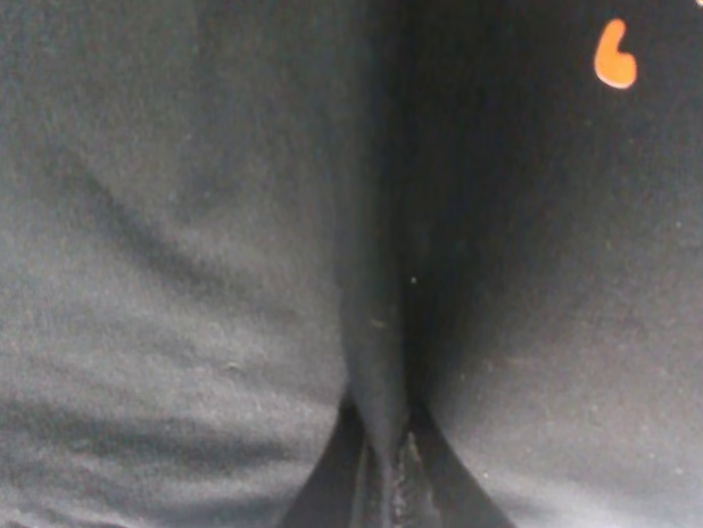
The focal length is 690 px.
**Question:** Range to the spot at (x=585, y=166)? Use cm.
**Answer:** 10.5

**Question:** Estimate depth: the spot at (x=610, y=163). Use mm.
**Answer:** 105

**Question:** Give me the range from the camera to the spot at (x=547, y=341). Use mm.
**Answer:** 123

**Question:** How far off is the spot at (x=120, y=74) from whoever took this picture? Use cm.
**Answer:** 10.0

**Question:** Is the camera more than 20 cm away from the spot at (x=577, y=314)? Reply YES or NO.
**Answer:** NO.

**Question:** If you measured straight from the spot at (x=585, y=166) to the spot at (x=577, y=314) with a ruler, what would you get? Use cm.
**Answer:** 2.7

